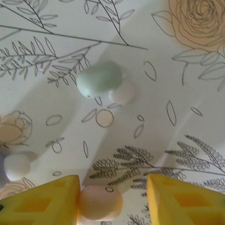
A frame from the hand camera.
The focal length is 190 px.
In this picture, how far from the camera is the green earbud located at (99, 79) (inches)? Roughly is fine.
4 in
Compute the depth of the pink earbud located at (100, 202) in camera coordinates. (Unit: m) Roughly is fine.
0.09 m
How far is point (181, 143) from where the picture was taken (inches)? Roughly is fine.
4 in
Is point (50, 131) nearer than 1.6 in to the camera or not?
No
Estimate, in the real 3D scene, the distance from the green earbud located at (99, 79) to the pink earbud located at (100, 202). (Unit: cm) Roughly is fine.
6 cm
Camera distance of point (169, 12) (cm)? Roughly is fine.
10 cm
